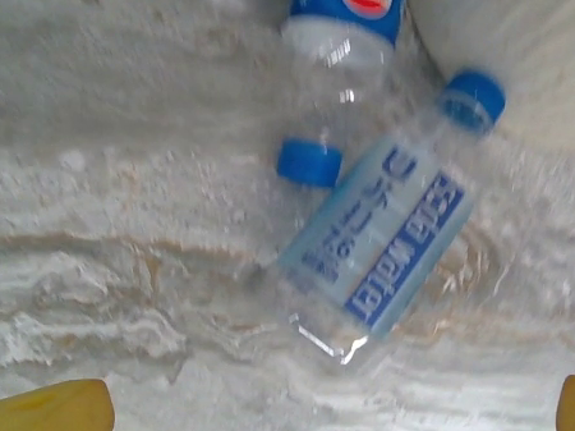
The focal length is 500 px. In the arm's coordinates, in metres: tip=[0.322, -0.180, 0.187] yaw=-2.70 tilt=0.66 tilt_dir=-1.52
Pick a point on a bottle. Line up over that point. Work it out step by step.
Bottle: pixel (354, 267)
Where the gripper would land: (240, 339)
Gap right in the picture ≈ 0.040 m
Gap up in the picture ≈ 0.032 m
Picture right, in the arm's axes = (cos(yaw), sin(yaw)) = (cos(-2.70), sin(-2.70)) = (-0.904, -0.427)
Picture up, in the arm's axes = (-sin(yaw), cos(yaw)) = (0.427, -0.904)
Move = gap right × picture right + gap up × picture up = 0.040 × (-0.904, -0.427) + 0.032 × (0.427, -0.904) = (-0.022, -0.046) m
Goal = tip + move = (0.322, -0.180) + (-0.022, -0.046) = (0.300, -0.226) m
Distance to move = √((-0.022)² + (-0.046)²) = 0.051 m
Lined up already (within 0.02 m)? 0.051 ≥ 0.02, so no
